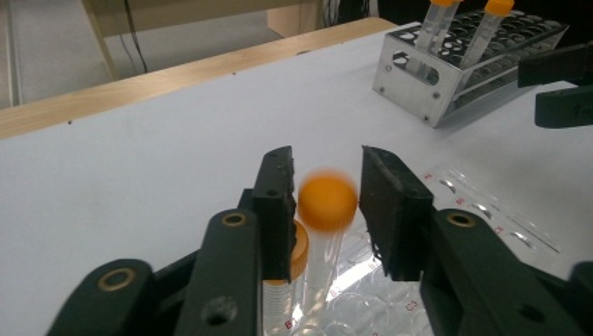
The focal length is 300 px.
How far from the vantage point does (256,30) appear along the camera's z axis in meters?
2.27

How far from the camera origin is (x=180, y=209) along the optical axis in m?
0.25

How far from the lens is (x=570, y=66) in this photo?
0.22 m

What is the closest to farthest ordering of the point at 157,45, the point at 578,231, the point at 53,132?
the point at 578,231 < the point at 53,132 < the point at 157,45

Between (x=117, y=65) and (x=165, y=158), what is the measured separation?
4.703 feet

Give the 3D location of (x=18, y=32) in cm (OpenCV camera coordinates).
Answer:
(-187.7, -91.5, 204.7)

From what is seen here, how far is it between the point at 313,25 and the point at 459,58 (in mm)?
1702

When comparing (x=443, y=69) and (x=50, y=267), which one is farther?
(x=443, y=69)

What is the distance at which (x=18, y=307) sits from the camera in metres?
0.19

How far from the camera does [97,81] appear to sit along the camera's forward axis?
1.66 metres

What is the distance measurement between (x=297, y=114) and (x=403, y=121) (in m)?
0.12

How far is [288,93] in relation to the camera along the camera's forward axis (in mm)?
387

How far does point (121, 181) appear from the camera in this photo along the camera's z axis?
0.887 ft

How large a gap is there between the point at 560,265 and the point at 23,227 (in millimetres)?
413

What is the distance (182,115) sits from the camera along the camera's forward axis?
0.34m

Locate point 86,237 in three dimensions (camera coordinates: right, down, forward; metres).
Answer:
(-0.160, 0.053, 0.229)

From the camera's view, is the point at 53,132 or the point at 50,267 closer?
the point at 50,267
